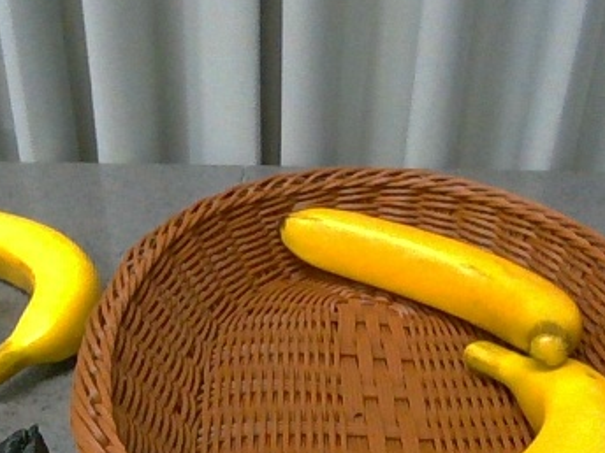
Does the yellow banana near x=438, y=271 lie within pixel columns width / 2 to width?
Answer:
yes
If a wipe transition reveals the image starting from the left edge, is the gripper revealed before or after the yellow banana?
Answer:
before
